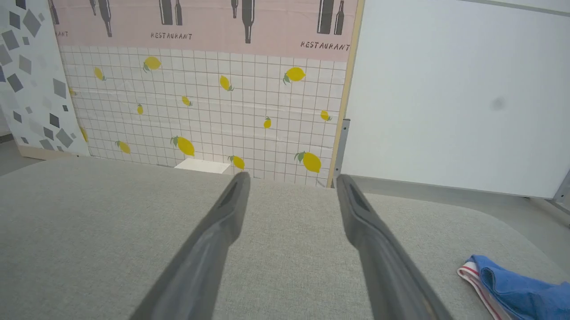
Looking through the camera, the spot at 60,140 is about 104.6 centimeters away.
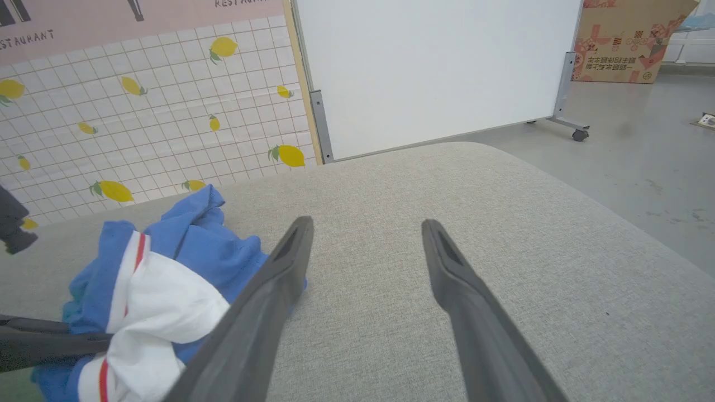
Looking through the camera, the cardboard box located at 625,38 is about 161.8 centimeters away.
